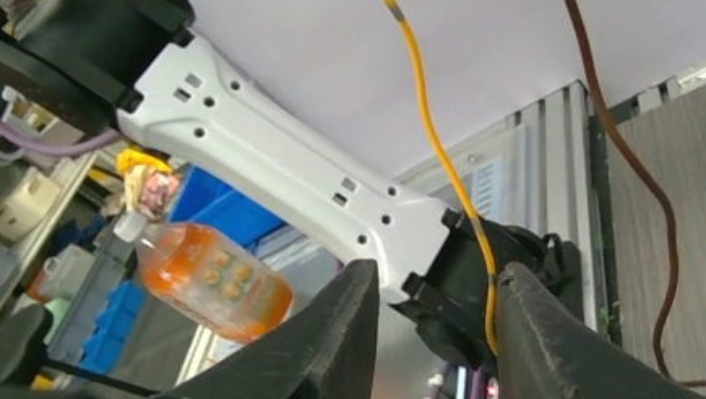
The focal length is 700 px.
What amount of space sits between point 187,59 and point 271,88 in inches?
15.07

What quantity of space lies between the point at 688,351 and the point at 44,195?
4.065m

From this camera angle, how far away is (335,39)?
0.722 metres

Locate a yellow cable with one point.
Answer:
(401, 17)

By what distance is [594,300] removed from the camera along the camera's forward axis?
510 millimetres

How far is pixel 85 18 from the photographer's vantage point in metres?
0.393

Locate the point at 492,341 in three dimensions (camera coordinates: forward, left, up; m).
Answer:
(0.418, -0.085, -0.086)

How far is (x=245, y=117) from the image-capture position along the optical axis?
0.407 m

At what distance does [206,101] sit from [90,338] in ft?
10.604

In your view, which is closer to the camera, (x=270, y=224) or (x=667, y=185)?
(x=667, y=185)

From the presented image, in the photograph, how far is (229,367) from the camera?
0.297ft

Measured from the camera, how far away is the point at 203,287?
74.9cm

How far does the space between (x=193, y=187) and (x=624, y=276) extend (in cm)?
75.1

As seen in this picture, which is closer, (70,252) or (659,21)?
(659,21)

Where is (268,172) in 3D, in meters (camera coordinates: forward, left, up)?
(0.408, 0.046, 0.015)

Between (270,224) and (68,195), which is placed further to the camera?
(68,195)

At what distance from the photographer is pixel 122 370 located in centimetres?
324.1

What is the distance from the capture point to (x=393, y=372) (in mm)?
636
